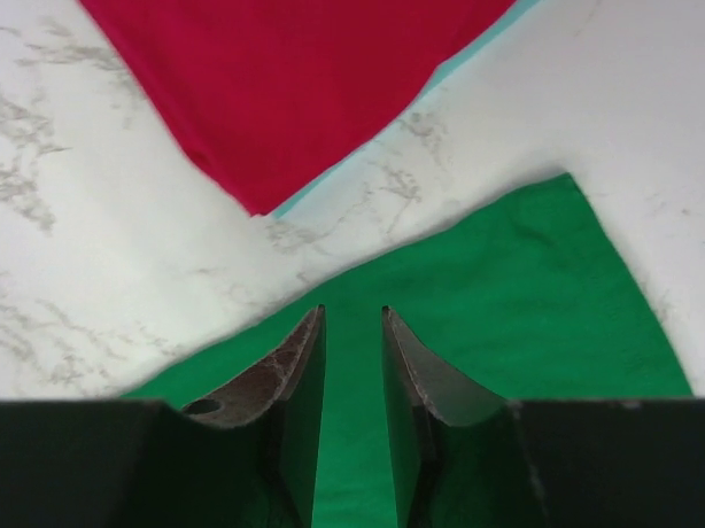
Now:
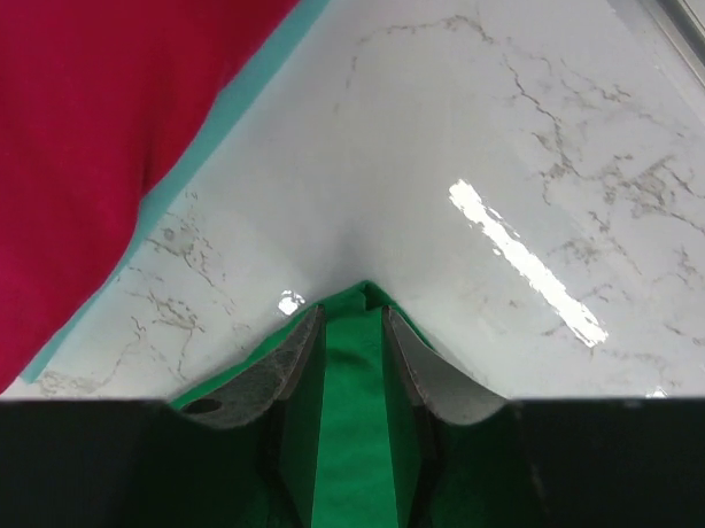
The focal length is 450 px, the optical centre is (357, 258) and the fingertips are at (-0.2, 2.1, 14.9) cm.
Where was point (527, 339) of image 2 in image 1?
[692, 244]
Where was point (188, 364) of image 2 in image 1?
[398, 228]
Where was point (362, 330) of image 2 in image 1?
[553, 216]
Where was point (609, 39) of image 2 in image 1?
out of view
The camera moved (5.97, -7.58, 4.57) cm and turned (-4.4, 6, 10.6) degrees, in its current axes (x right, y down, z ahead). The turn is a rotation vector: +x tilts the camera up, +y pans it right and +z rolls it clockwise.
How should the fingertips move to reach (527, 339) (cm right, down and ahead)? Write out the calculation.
Same point in image 1: (692, 244)
Lens distortion: small
Corrected for the turn = (692, 244) rotated by (4.4, -6, -10.6) degrees = (616, 158)
Shift in y = 158 − 339 = -181 px
Pixels from centre = 158 − 258 = -100 px
Depth = (focal length × move down − pixels from centre × move ahead) / shift = (450 × (-7.58) − (-100) × 4.57) / (-181) = (-3411 − (-457)) / (-181) = -2954 / (-181) = 16.3 cm
Right of the camera = (x − centre x) × depth / focal length = (527 − 357) × 16.3 / 450 = 6.2 cm
Down from the camera = (y − centre y) × depth / focal length = (339 − 258) × 16.3 / 450 = 2.9 cm
From the fingertips = (right, down, depth) − fingertips = (6.2, 2.9, 16.3) − (-0.2, 2.1, 14.9) = (6.4, 0.8, 1.4) cm
Between the fingers? no
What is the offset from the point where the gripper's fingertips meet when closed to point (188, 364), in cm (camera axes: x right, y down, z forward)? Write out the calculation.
Same point in image 1: (398, 228)
Lens distortion: small
Corrected for the turn = (398, 228) rotated by (4.4, -6, -10.6) degrees = (342, 191)
Shift in y = 191 − 364 = -173 px
Pixels from centre = 191 − 258 = -67 px
Depth = (focal length × move down − pixels from centre × move ahead) / shift = (450 × (-7.58) − (-67) × 4.57) / (-173) = (-3411 − (-306.19)) / (-173) = -3104.81 / (-173) = 17.9 cm
Right of the camera = (x − centre x) × depth / focal length = (188 − 357) × 17.9 / 450 = -6.7 cm
Down from the camera = (y − centre y) × depth / focal length = (364 − 258) × 17.9 / 450 = 4.2 cm
From the fingertips = (right, down, depth) − fingertips = (-6.7, 4.2, 17.9) − (-0.2, 2.1, 14.9) = (-6.5, 2.1, 3.0) cm
Between the fingers? no
